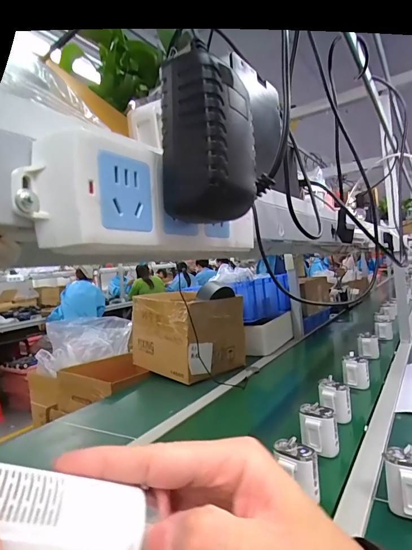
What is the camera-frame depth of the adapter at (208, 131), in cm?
18.7
